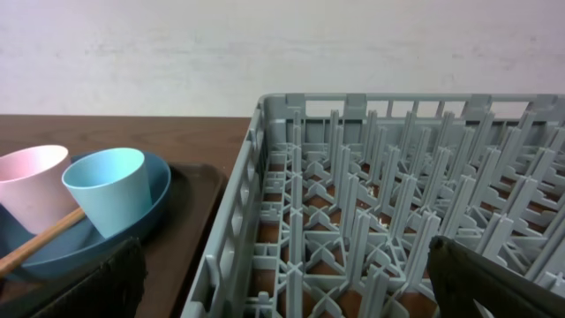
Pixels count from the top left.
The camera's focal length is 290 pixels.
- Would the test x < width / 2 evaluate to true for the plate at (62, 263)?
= yes
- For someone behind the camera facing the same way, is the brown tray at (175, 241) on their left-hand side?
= yes
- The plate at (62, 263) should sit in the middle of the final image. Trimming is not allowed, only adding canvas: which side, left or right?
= left
